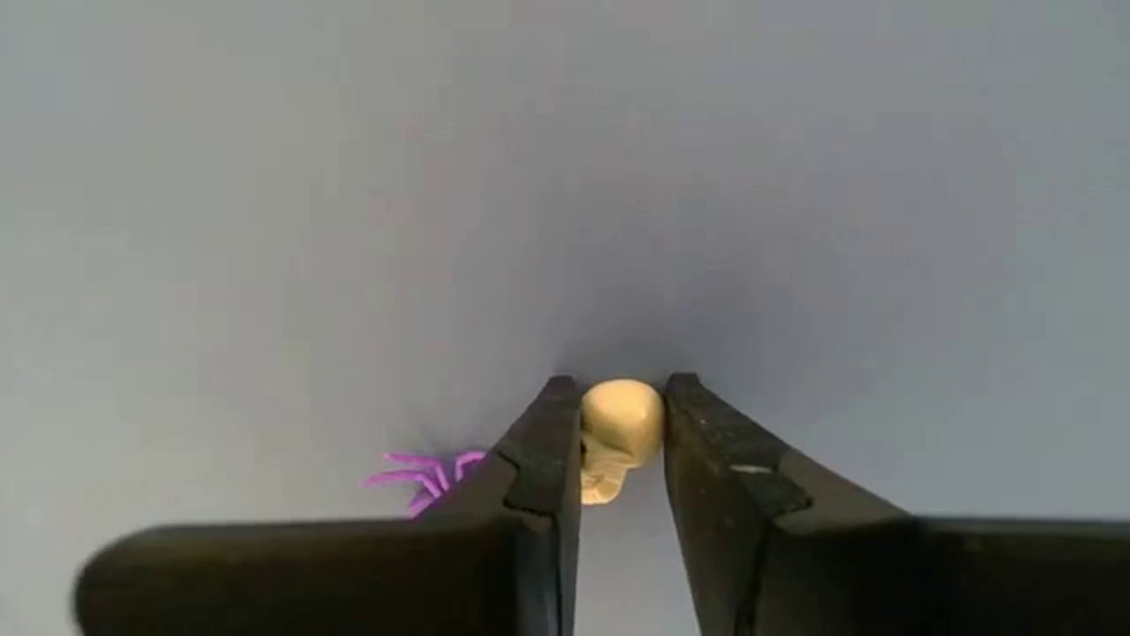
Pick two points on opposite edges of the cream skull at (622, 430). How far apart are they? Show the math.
Actual size ≈ 1.8 cm
Edge pixels: (622, 380), (622, 484)
Size in the image = 484 - 380 = 104 px
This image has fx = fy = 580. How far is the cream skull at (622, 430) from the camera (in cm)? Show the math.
Distance from the camera = focal length * actual size / size in the image = 580 * 1.8 / 104 = 10.0 cm
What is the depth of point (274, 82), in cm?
8.7
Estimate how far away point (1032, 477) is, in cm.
10.1
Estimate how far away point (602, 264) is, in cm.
9.3
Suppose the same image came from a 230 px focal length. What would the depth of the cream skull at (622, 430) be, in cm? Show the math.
Distance from the camera = focal length * actual size / size in the image = 230 * 1.8 / 104 = 4.0 cm
